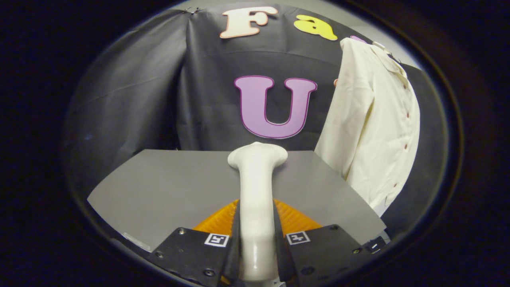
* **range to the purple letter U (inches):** 18.1
